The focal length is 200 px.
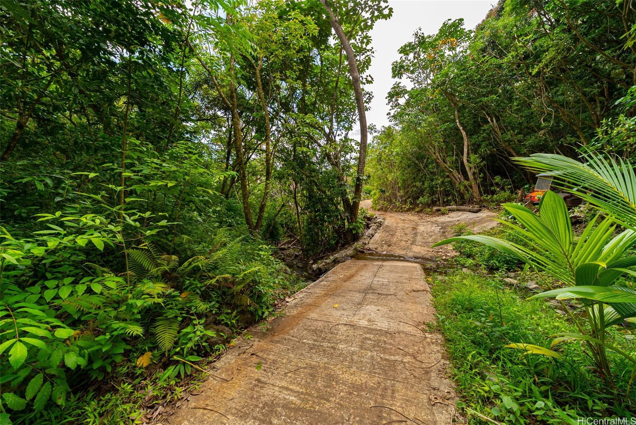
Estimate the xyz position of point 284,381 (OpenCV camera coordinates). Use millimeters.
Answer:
(-238, 1209, 1458)

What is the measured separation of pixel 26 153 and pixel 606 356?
5490 mm

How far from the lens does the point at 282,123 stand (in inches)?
196

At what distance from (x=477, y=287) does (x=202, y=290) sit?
11.2 feet

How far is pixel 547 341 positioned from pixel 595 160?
4.47 ft

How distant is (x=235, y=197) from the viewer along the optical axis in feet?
20.2

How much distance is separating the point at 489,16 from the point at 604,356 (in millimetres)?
20073

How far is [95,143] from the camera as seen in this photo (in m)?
2.21

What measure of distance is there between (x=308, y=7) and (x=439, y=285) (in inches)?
279

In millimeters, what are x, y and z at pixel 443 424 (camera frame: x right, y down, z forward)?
(708, 1188, 1145)

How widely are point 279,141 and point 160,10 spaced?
3123 millimetres

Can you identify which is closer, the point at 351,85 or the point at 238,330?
the point at 238,330

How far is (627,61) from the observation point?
481cm

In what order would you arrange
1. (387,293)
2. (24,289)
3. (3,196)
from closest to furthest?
(24,289), (3,196), (387,293)

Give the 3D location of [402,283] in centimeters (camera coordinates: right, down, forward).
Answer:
(134, 112, 323)

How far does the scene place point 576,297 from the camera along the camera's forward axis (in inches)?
31.4

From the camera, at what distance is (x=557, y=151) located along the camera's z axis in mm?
7328

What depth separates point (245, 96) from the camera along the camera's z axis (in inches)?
222

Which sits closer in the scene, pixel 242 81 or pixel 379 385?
pixel 379 385

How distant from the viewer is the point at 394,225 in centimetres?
771

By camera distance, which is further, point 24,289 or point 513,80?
point 513,80

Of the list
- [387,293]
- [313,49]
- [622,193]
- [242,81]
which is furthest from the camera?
[313,49]

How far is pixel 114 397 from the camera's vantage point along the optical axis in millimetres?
1276
